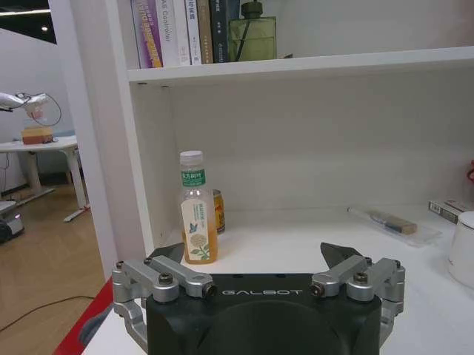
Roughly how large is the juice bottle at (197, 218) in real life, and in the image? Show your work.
True span ≈ 20.2 cm
Edges: (191, 151), (202, 263)
Span in pixels = √((202 - 191)² + (263 - 151)²) = 113 px
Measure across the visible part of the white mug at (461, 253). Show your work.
True span ≈ 10.1 cm
Edges: (461, 214), (461, 282)
Span in pixels = 282 - 214 = 68 px
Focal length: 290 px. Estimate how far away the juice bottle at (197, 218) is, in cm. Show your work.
Distance from the camera = focal length · true span / span in pixels = 290 · 20.2 / 113 = 51.8 cm
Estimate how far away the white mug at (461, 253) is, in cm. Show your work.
Distance from the camera = focal length · true span / span in pixels = 290 · 10.1 / 68 = 43.1 cm
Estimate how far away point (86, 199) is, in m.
3.14
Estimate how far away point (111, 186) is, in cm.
78.2
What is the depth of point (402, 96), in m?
0.68
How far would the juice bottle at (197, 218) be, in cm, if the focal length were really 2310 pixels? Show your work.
Distance from the camera = focal length · true span / span in pixels = 2310 · 20.2 / 113 = 412.9 cm
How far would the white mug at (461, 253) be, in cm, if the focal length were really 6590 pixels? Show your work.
Distance from the camera = focal length · true span / span in pixels = 6590 · 10.1 / 68 = 978.8 cm
